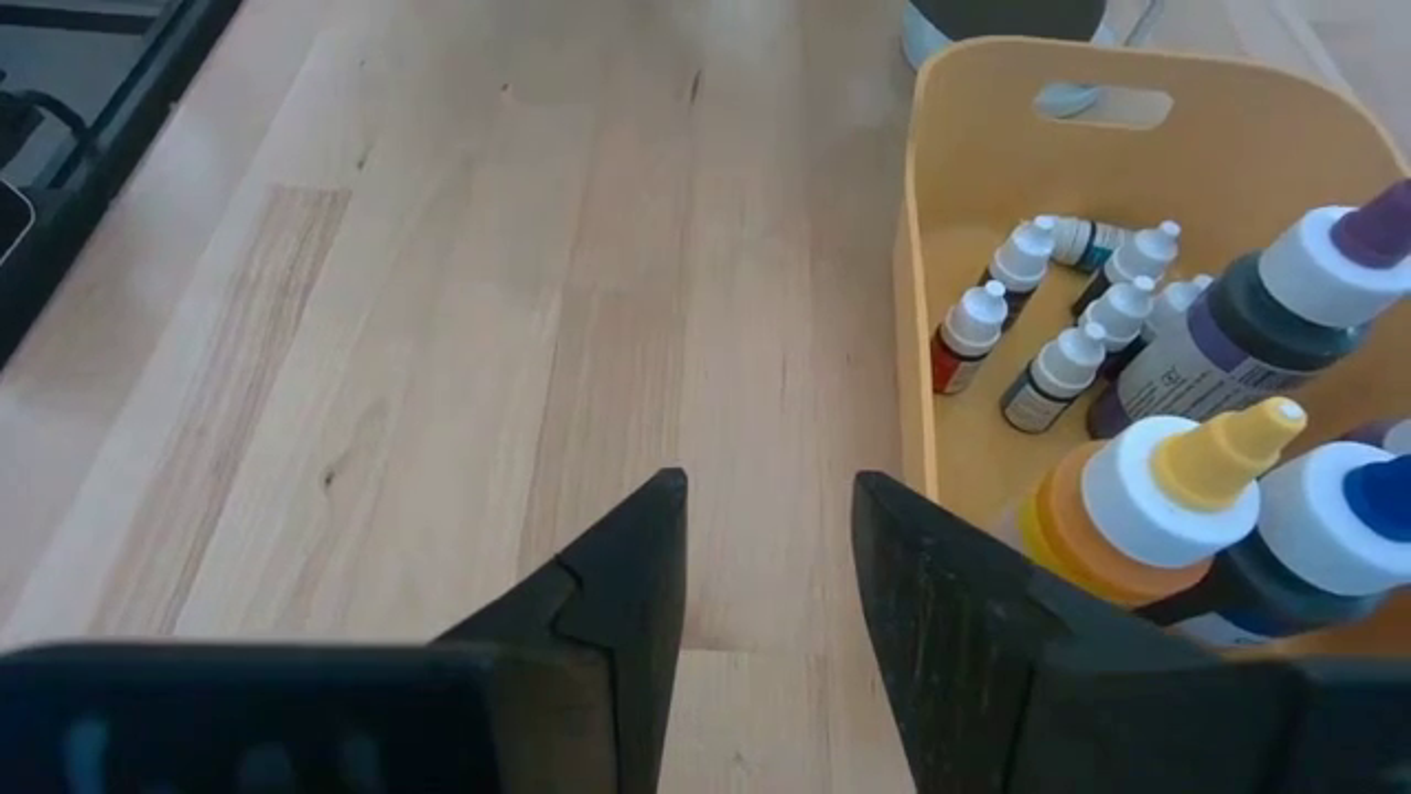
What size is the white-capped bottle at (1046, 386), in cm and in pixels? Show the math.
Real span ≈ 4.2 cm
Edges: (1011, 425), (1102, 328)
Span in pixels = √((1102 − 1011)² + (425 − 328)²) = 133 px
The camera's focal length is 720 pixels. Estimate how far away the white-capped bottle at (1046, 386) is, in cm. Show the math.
Distance from the camera = focal length × real span / span in pixels = 720 × 4.2 / 133 = 22.7 cm
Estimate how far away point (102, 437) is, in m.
0.227
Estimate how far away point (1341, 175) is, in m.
0.222
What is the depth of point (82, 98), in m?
0.304
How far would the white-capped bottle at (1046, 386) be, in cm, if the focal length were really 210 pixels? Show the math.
Distance from the camera = focal length × real span / span in pixels = 210 × 4.2 / 133 = 6.6 cm
